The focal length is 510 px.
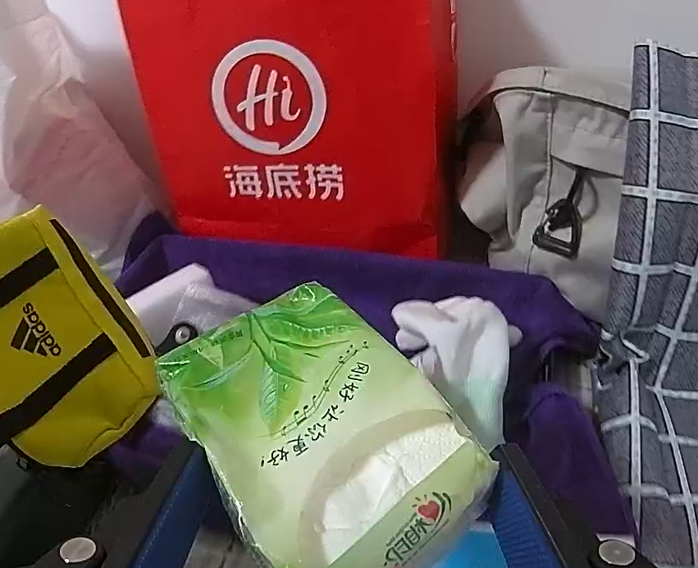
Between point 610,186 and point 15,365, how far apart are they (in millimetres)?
342

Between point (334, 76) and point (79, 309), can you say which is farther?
point (334, 76)

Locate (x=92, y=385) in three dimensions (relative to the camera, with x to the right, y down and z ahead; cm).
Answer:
(-10.1, 3.8, 17.7)

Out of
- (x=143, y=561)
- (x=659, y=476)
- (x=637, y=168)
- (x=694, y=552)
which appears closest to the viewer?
(x=143, y=561)

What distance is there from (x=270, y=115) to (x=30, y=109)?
0.640ft

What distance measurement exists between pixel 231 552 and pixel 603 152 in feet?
1.065

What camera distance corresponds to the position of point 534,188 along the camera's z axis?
0.336 meters

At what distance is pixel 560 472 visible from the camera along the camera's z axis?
22.3 cm

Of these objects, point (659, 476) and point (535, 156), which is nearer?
point (659, 476)

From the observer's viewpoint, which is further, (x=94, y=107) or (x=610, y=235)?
(x=94, y=107)

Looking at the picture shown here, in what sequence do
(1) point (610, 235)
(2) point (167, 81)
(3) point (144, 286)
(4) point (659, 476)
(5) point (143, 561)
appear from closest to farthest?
(5) point (143, 561) → (4) point (659, 476) → (1) point (610, 235) → (2) point (167, 81) → (3) point (144, 286)

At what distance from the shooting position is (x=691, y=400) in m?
0.269

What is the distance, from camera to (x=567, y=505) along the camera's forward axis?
84mm

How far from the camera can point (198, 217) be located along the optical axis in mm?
418

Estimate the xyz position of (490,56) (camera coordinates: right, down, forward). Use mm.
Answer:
(117, -192, 381)

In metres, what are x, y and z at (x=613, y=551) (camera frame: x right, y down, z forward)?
(0.045, 0.044, 0.068)

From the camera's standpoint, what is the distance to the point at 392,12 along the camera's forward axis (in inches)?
10.84

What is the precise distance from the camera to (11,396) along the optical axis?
164mm

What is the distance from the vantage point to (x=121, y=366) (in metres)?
0.185

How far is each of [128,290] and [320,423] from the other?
12.75 inches

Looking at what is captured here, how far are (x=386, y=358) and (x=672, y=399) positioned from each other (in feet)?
0.845

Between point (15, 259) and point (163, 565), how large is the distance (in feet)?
0.515

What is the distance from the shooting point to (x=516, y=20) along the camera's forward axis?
359 millimetres
